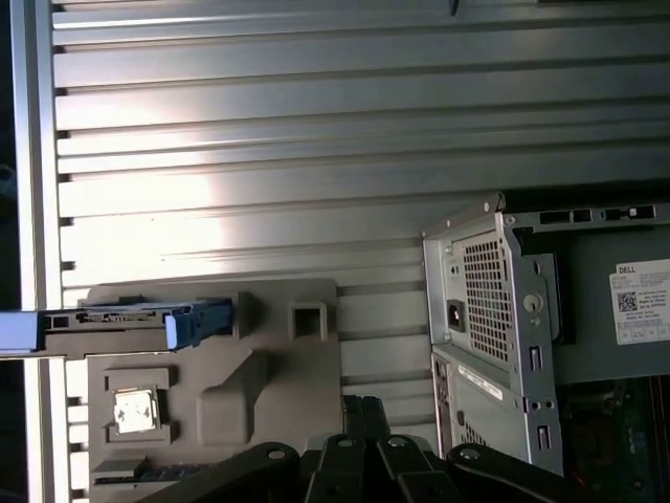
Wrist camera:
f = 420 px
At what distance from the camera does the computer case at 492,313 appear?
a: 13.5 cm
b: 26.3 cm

b

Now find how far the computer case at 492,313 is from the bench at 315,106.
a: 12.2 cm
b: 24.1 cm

b

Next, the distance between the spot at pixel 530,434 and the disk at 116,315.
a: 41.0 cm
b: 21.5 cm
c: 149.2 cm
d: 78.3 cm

b

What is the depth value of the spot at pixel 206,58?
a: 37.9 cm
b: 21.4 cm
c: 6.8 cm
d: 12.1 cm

a

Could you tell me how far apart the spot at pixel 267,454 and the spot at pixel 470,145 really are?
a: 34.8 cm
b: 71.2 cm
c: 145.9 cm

a

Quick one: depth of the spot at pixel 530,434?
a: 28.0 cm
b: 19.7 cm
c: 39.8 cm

b

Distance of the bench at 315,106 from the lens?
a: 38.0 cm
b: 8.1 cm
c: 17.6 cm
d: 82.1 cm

a

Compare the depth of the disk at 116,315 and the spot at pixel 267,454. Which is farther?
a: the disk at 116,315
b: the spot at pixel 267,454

a

